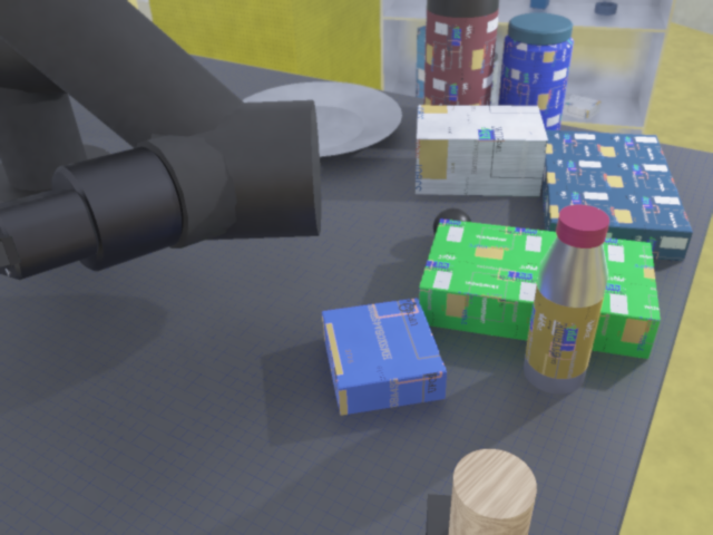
Q1. Depth to the cylinder at pixel (491, 495), please. Use centimetres.
A1. 26.3

Q2. i need the depth for the bottle at pixel (567, 301)
Use centimetres.
A2. 43.5

Q3. Say the depth of the box at pixel (617, 187). Use centimetres.
A3. 64.7

Q4. Work out how far the cylinder at pixel (491, 495) is from the box at pixel (617, 187). Use centimetres.
A4. 46.0

Q5. Distance, point (81, 114) to the bottle at pixel (567, 301)? Use centimetres.
A5. 71.7

Q6. Which is nearer in depth, point (457, 475) or point (81, 114)?
A6. point (457, 475)

